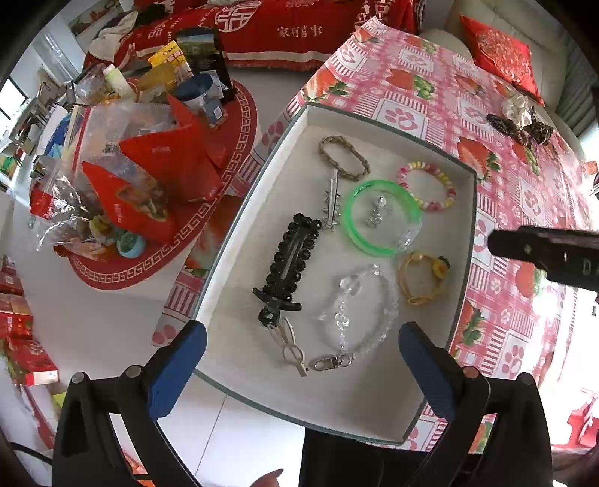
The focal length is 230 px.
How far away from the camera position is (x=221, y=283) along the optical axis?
20.0 cm

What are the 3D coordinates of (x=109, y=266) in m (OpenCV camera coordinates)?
(-0.486, 0.028, 0.433)

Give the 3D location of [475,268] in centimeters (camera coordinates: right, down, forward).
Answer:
(19.4, 1.4, 20.6)

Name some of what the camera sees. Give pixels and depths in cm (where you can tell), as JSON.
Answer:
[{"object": "silver clip", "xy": [331, 200], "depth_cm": 21.7}, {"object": "white tray", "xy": [285, 157], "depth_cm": 23.0}, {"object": "clear bead bracelet", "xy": [359, 307]}, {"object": "pink-yellow bead bracelet", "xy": [427, 185]}, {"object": "black hair clip", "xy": [288, 262], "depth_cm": 20.3}, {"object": "rabbit-ear clip", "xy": [290, 347], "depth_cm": 19.2}]

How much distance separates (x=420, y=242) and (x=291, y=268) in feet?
0.426

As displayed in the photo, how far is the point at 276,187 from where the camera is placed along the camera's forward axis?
0.228 m

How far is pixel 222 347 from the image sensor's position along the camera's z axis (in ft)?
0.638

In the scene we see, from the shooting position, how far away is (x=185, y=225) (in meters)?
0.448

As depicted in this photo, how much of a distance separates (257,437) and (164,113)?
102.5 centimetres

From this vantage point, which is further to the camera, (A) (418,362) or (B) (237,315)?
(B) (237,315)

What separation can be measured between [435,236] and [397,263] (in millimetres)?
54

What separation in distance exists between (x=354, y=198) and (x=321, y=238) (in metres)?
0.052

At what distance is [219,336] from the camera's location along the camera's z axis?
19.7 cm

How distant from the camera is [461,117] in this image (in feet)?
0.852

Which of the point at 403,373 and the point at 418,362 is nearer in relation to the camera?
the point at 418,362

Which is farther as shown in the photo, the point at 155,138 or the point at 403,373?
the point at 155,138

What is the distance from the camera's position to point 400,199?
21.7 cm

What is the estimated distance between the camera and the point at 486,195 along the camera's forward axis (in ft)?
0.740
